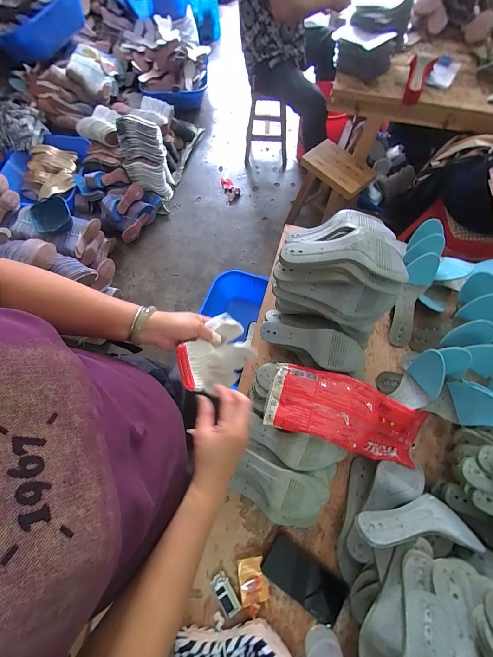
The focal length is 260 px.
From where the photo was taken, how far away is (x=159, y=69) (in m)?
1.94

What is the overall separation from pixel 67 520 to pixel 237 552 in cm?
53.9

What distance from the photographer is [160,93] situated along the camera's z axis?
1974mm

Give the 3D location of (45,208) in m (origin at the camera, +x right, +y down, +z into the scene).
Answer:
(-1.041, -0.622, 1.360)

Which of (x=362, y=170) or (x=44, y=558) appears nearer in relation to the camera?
(x=44, y=558)

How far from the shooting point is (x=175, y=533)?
32.0 centimetres

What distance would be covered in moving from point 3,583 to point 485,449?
678 millimetres

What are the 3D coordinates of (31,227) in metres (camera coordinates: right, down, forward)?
(-1.108, -0.520, 1.351)

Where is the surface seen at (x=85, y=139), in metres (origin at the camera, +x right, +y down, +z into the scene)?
(-1.073, -1.256, 1.746)

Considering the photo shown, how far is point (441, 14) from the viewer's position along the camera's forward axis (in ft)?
3.82

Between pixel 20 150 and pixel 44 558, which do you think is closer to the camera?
pixel 44 558

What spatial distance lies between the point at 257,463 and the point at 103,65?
8.558ft

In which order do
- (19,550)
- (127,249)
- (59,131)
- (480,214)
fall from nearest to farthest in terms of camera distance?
(19,550) < (480,214) < (127,249) < (59,131)

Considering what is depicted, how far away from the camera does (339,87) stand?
107.2 cm

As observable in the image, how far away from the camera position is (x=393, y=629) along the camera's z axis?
1.325 feet

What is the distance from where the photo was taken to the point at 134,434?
27.5 centimetres

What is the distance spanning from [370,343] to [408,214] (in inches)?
38.35

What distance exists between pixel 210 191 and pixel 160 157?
1.213 ft

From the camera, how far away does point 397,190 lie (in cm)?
153.4

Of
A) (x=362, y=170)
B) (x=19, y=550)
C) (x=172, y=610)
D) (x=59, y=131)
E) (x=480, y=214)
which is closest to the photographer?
(x=19, y=550)

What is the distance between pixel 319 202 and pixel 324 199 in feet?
0.12

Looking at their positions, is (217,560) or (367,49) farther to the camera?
(367,49)

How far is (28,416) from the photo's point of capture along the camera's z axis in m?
0.16
